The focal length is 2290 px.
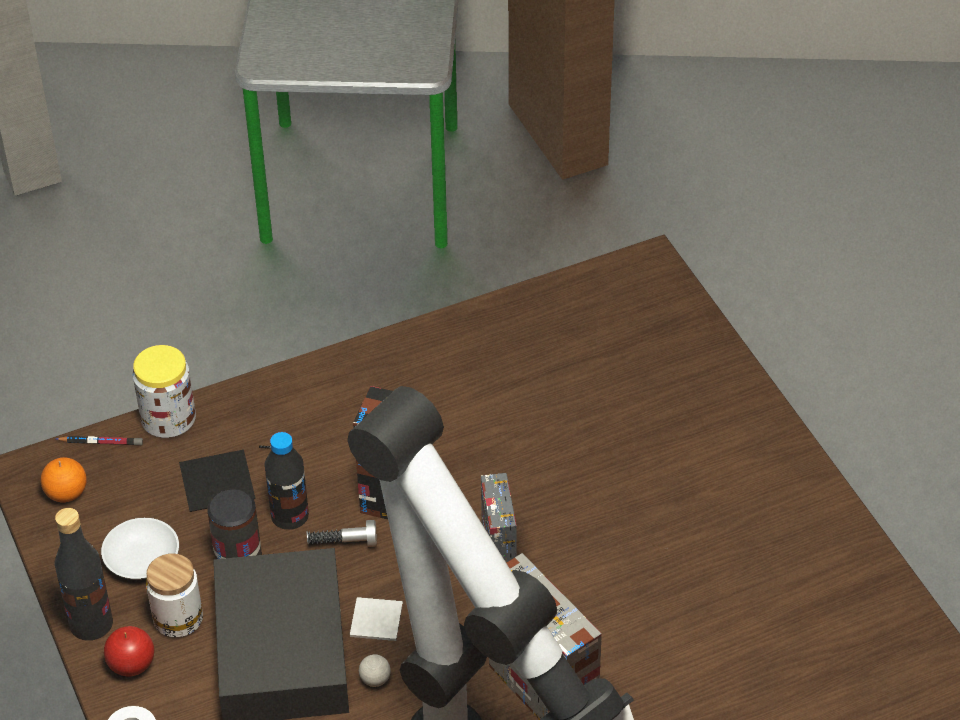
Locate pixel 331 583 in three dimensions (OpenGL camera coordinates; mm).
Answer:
(-202, -303, -3104)

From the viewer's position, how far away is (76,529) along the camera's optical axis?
2984mm

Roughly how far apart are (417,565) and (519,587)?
0.13 m

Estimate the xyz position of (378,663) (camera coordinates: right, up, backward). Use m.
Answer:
(-0.135, -0.404, -3.045)

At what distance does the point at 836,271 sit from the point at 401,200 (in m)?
0.96

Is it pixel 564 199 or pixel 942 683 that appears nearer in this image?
pixel 942 683

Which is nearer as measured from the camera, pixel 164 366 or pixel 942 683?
pixel 942 683

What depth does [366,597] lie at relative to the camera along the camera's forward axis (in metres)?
3.17

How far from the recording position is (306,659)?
3018 millimetres

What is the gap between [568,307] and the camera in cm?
355.1

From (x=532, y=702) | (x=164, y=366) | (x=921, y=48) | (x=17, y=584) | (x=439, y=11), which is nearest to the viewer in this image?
(x=532, y=702)

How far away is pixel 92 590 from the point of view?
3.06 metres

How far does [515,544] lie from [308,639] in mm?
303

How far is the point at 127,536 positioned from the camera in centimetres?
323.9

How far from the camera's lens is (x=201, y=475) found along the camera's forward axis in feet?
10.91

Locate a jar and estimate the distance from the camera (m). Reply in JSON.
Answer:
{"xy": [174, 595], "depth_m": 3.062}

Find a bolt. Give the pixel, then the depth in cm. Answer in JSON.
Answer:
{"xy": [347, 535], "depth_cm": 321.4}

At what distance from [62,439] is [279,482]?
1.276ft

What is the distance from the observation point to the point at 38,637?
4237mm
